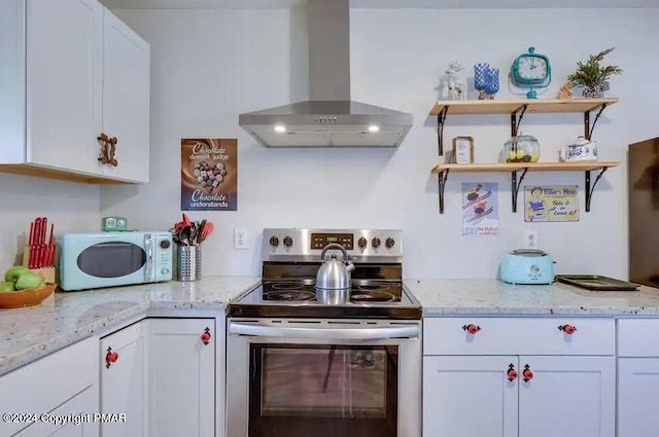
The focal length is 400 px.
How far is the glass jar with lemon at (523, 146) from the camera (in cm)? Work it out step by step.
Endpoints: (502, 149), (539, 148)
Physical size ≈ 19.2 cm
Size in pixels = √((539 − 502)² + (149 − 148)²) = 37 px
Depth = focal length × physical size / size in pixels = 400 × 19.2 / 37 = 207.6 cm
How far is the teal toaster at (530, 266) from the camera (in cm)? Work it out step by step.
Endpoints: (499, 266), (554, 267)
Physical size ≈ 27.5 cm
Size in pixels = √((554 − 499)² + (267 − 266)²) = 55 px
Depth = focal length × physical size / size in pixels = 400 × 27.5 / 55 = 200.0 cm
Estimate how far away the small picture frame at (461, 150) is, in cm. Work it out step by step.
Endpoints: (462, 136), (462, 164)
Physical size ≈ 15.2 cm
Size in pixels = 164 − 136 = 28 px
Depth = focal length × physical size / size in pixels = 400 × 15.2 / 28 = 217.1 cm
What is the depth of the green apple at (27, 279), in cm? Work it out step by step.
Endpoints: (15, 283), (43, 281)
Physical size ≈ 10.4 cm
Size in pixels = √((43 − 15)² + (283 − 281)²) = 28 px
Depth = focal length × physical size / size in pixels = 400 × 10.4 / 28 = 148.6 cm
